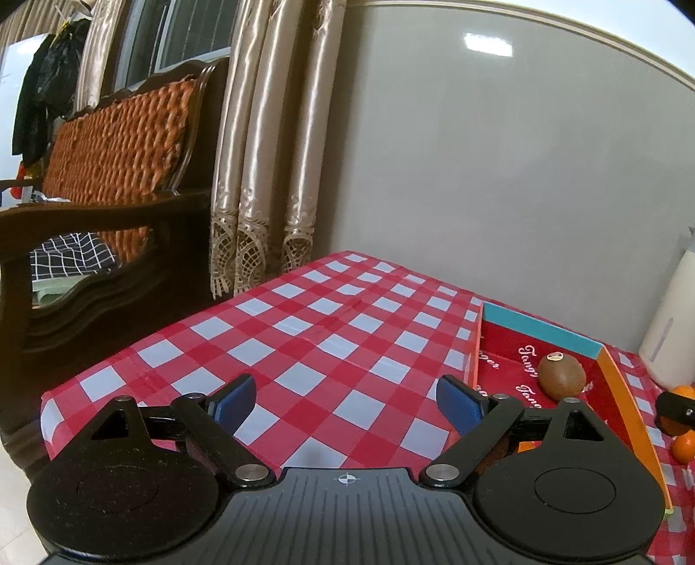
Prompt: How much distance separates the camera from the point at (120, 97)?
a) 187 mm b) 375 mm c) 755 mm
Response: c

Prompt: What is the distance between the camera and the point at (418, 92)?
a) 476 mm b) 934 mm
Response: a

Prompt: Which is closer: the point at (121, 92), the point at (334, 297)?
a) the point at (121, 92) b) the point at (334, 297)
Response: b

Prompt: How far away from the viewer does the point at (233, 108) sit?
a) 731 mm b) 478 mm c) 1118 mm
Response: b

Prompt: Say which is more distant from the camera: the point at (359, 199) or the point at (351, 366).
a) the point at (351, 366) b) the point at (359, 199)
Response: b

